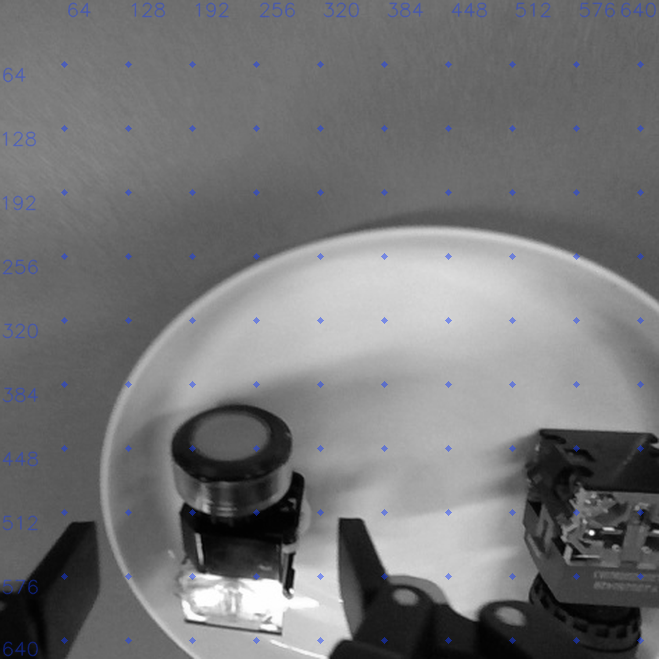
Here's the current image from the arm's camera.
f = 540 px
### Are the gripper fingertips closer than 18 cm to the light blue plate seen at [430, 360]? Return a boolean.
True

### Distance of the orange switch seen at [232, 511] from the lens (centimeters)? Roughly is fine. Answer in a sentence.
The camera is separated from the orange switch seen at [232, 511] by 14 cm.

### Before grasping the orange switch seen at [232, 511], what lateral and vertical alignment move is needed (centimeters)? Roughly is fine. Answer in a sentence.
In the wrist camera view, aligning the jaws with the orange switch seen at [232, 511] takes a move of 0 cm right and 2 cm up.

